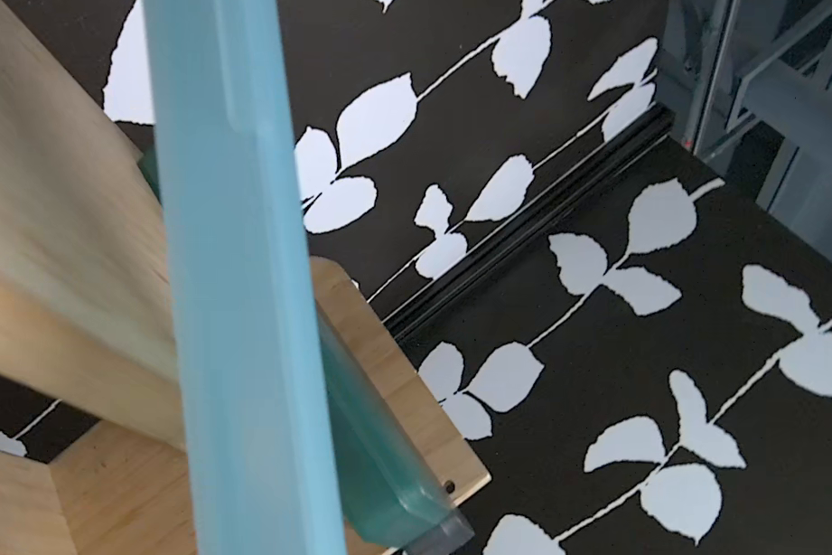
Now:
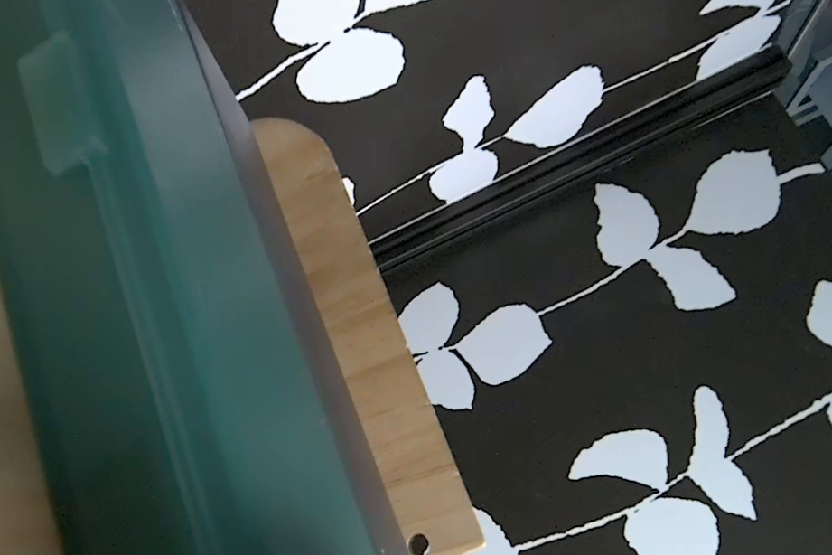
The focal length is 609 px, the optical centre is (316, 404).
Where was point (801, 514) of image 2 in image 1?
[781, 453]
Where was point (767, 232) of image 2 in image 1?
[693, 240]
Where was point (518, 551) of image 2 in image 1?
[558, 542]
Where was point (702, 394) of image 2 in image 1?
[675, 377]
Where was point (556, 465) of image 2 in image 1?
[572, 463]
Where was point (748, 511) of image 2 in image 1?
[738, 461]
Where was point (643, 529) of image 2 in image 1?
[656, 497]
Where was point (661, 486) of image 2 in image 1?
[662, 459]
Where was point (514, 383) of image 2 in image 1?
[521, 406]
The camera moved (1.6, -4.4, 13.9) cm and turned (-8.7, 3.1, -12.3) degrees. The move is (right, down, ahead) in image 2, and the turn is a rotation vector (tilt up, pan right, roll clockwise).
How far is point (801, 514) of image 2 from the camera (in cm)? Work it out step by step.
Match in image 1: (781, 453)
Lens distortion: small
With the camera's turn undone = (781, 453) rotated by (8.7, -3.1, 12.3) degrees = (716, 451)
Disparity in x = 716 − 801 = -85 px
Pixels from centre = 716 − 316 = 400 px
Depth = (focal length × move right − pixels from centre × move ahead) / disparity = (609 × 1.6 − 400 × 13.9) / (-85) = (974.4 − 5560) / (-85) = -4585.6 / (-85) = 53.9 cm
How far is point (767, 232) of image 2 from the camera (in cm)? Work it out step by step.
Match in image 1: (693, 240)
Lens distortion: small, but non-square pixels can throw off triangulation
Estimated depth ≈ 60.9 cm
